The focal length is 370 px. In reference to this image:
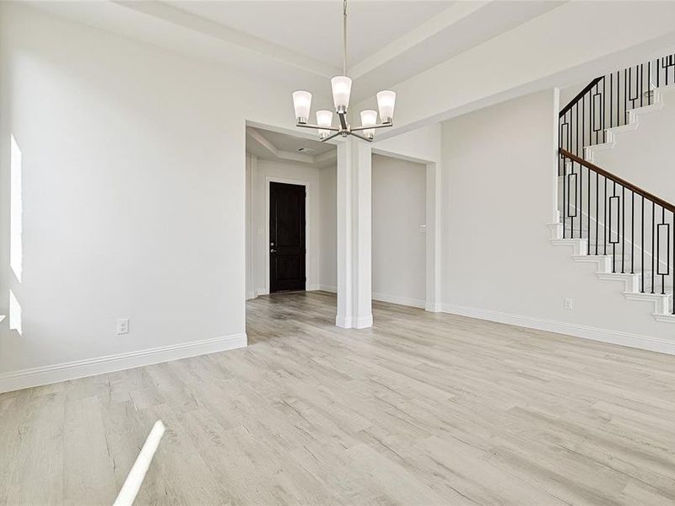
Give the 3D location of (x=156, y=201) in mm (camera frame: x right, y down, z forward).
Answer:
(-1639, -471, 3426)

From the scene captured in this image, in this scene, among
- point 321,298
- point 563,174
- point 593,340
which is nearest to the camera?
point 593,340

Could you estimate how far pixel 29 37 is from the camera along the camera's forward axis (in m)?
2.90

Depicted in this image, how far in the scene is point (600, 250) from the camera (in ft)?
15.4

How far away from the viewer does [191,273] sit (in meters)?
3.64

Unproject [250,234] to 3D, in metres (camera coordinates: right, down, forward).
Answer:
(-1.77, -0.39, 7.60)

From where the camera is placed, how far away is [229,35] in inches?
131

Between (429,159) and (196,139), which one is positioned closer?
(196,139)

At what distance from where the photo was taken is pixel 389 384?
2857mm

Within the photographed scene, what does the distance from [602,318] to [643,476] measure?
9.44 ft

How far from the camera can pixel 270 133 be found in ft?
20.6

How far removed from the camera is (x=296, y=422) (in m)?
2.28

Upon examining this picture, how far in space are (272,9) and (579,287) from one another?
4.35m

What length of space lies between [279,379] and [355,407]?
2.58ft

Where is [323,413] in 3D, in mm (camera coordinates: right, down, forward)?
(-87, 1040, 2392)

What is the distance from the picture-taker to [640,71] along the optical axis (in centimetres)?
478

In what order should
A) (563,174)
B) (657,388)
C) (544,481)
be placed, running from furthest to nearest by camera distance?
(563,174)
(657,388)
(544,481)

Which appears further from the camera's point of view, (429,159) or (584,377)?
(429,159)

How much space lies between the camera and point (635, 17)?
2383 millimetres

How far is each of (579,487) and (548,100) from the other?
4.46 metres

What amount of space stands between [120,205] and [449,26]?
315 centimetres

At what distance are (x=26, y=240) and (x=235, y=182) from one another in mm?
1754
